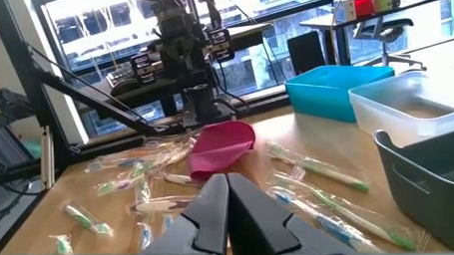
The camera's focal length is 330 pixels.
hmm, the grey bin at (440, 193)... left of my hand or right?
Right, I think.
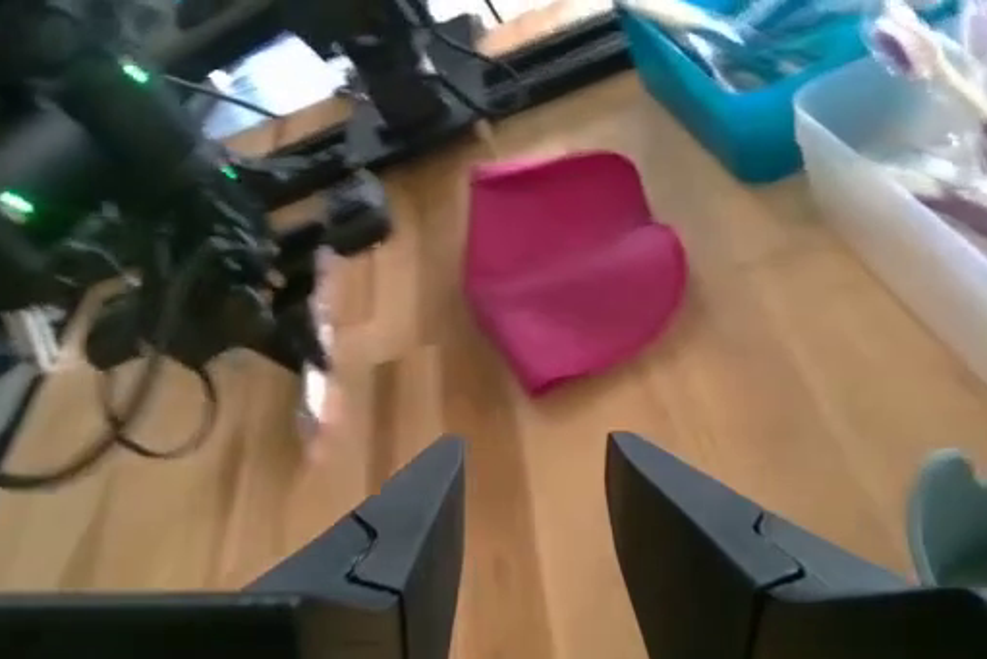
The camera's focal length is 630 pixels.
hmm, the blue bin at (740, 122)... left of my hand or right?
Right, I think.
